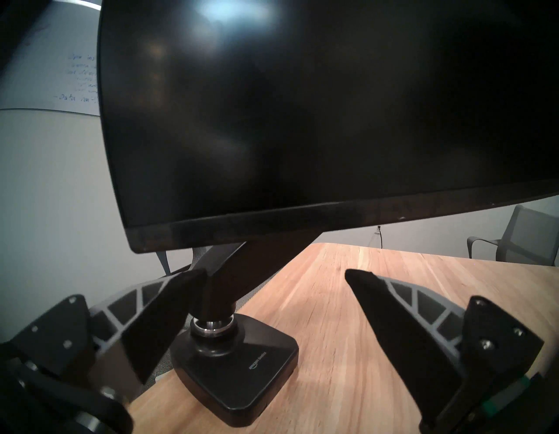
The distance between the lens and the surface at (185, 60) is 8 cm.
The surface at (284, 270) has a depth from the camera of 42 cm.
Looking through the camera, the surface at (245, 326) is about 21 cm away.
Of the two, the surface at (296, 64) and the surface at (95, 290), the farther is the surface at (95, 290).
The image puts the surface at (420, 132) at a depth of 9 cm.
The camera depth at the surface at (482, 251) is 170 cm.
